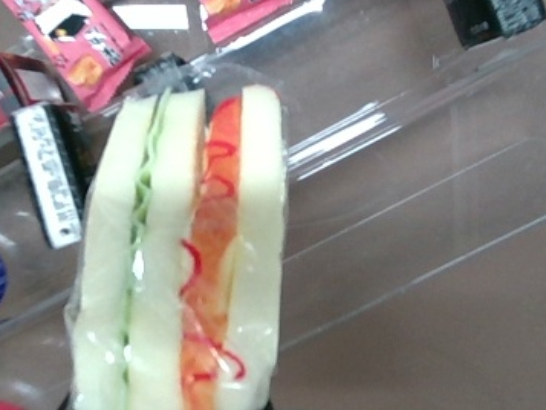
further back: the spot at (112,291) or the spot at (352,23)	the spot at (352,23)
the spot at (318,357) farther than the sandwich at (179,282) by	32.6 cm
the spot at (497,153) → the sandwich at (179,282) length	36.2 cm
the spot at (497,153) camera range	43.9 cm
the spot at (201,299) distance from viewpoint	13.0 cm
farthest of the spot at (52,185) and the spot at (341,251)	the spot at (341,251)
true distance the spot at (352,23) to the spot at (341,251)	16.6 cm
